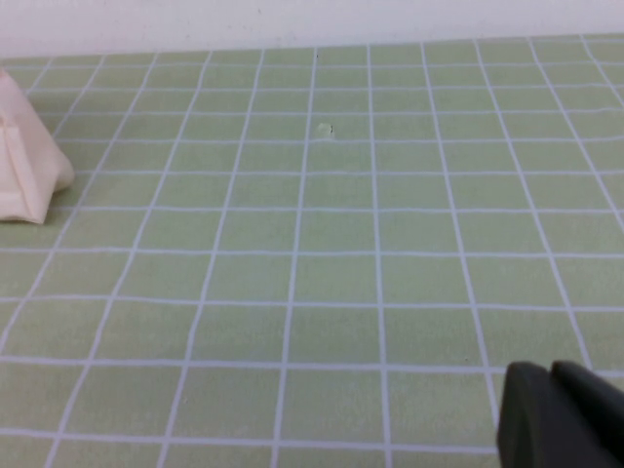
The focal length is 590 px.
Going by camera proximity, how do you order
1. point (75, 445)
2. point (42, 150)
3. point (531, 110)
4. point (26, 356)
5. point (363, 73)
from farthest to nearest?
1. point (363, 73)
2. point (531, 110)
3. point (42, 150)
4. point (26, 356)
5. point (75, 445)

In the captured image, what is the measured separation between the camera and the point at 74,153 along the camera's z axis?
0.435 m

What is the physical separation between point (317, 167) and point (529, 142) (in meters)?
0.157

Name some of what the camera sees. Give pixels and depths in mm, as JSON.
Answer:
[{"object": "pouch", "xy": [29, 157], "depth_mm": 344}]

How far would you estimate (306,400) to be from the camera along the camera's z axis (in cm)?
28.0

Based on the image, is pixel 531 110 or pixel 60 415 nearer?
pixel 60 415

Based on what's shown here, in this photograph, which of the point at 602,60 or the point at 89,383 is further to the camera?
the point at 602,60

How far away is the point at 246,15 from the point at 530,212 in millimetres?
322

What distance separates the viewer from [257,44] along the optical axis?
0.561 m

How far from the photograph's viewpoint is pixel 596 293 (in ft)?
1.069

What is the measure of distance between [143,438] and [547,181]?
0.299 metres

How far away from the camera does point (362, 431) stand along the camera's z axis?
26.8 cm

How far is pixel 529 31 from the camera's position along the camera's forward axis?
56.6cm

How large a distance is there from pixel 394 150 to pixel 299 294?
6.13 inches

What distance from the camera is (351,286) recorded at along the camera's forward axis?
33.3 centimetres

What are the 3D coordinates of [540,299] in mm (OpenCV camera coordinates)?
(125, 29, 324)

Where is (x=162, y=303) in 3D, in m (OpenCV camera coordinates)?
(-0.081, 0.031, 0.326)

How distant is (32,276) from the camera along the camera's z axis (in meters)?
0.343
